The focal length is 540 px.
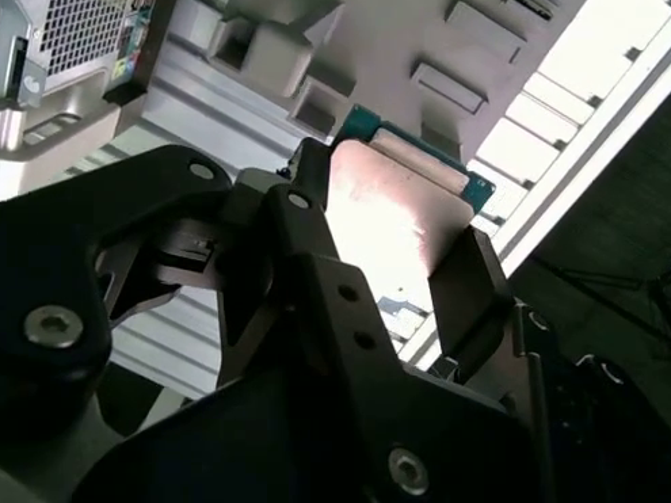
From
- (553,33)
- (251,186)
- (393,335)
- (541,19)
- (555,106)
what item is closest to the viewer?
(251,186)

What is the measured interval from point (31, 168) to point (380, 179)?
0.829ft

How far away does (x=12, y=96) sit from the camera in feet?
0.96

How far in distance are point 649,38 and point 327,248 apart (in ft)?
1.21

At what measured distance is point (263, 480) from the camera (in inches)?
2.53

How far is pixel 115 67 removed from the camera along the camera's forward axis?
383 mm

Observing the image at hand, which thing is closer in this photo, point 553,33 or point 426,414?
point 426,414

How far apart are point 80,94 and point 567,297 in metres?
1.31

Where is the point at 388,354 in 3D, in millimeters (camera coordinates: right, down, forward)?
(8, 16, 82)

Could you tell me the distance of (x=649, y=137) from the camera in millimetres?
1195

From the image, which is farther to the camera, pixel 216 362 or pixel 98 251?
pixel 216 362

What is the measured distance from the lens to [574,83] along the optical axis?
0.38 metres

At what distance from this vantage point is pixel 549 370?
97 millimetres

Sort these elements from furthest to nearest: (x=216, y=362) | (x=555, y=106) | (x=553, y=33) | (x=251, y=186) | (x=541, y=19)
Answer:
(x=216, y=362), (x=555, y=106), (x=553, y=33), (x=541, y=19), (x=251, y=186)

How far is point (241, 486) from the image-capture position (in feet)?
0.20

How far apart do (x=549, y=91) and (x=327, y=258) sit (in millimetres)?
355

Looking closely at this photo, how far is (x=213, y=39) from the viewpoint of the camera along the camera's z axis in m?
0.37

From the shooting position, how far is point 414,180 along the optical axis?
144 mm

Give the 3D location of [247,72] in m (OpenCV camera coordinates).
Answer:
(-0.045, -0.091, 0.272)

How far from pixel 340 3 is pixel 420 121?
10.4 cm

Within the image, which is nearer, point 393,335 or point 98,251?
point 98,251

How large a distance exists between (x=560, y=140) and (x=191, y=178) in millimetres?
371

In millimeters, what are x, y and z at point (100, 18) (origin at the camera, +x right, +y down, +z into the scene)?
(-143, -143, 327)
